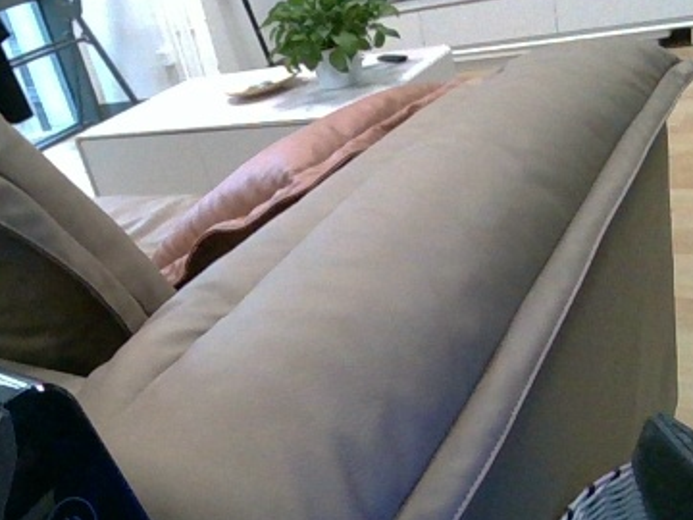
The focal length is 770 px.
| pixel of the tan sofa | x=399, y=341 |
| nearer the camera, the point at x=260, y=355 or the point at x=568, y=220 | the point at x=260, y=355 |
